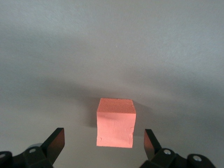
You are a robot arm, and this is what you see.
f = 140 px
Q1. What's the camera depth reading for the orange block at (115, 122)?
A1. 20.9 centimetres.

Q2. How far do you reckon point (119, 48) is from the orange block at (115, 122)?
A2. 12.3 centimetres.

Q3. What distance separates point (119, 48) from the camera?
A3. 23.1 centimetres.

Q4. Find which of point (214, 75) and point (75, 154) lies farther from the camera.
A4. Point (75, 154).

